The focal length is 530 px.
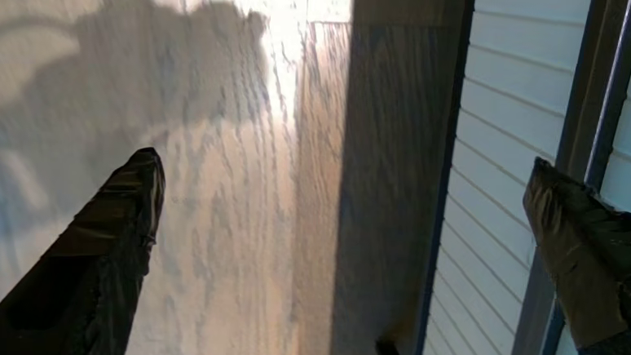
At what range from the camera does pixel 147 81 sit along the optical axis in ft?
1.427

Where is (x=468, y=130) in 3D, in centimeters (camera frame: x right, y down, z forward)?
(10.1, -3.1, 35.5)

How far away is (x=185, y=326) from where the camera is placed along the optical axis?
1.706ft

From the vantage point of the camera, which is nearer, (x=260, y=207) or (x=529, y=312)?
(x=529, y=312)

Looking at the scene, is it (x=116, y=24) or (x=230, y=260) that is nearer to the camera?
(x=116, y=24)

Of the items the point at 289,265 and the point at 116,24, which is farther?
the point at 289,265

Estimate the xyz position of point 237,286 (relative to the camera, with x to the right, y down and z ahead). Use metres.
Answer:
(-0.079, 0.109, 0.517)

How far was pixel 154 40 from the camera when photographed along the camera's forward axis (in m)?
0.425

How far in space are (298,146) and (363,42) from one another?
106 mm

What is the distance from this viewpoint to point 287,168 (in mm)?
484

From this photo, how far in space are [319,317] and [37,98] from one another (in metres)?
0.338

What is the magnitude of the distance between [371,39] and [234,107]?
13.2 cm

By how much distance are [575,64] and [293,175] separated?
287 millimetres

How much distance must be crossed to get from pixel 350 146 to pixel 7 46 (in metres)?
0.295

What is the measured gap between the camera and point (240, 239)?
19.69 inches

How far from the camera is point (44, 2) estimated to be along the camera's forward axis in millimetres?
400

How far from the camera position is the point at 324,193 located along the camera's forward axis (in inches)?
19.69

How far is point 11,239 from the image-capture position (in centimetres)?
45.6

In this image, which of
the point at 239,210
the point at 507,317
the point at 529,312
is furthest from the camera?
the point at 239,210

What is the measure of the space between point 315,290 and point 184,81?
24.4 centimetres

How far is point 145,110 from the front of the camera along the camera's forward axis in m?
0.442

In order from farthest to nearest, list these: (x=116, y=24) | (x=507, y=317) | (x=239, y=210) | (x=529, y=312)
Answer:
1. (x=239, y=210)
2. (x=116, y=24)
3. (x=507, y=317)
4. (x=529, y=312)

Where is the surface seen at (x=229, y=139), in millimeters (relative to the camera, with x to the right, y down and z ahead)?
(-77, -33, 465)
